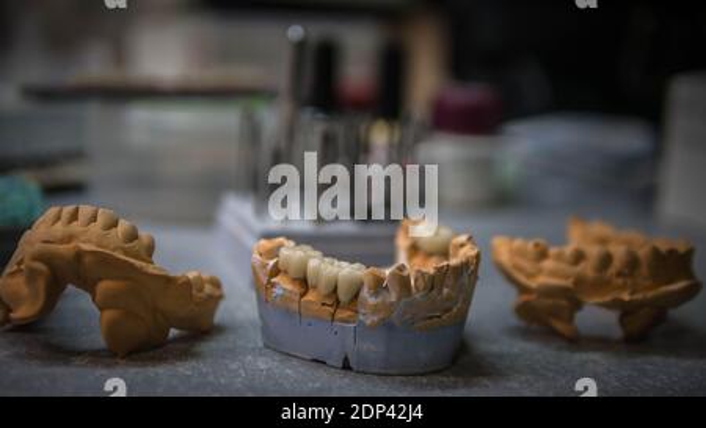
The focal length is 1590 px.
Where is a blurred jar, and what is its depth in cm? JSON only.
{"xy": [466, 146], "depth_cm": 83.1}
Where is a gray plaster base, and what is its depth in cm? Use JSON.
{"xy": [360, 342], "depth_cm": 52.4}
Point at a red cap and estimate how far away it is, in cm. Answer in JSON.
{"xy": [466, 110], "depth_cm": 85.0}
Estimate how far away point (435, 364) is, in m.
0.530
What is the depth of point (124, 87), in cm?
78.9
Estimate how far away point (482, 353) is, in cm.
55.0
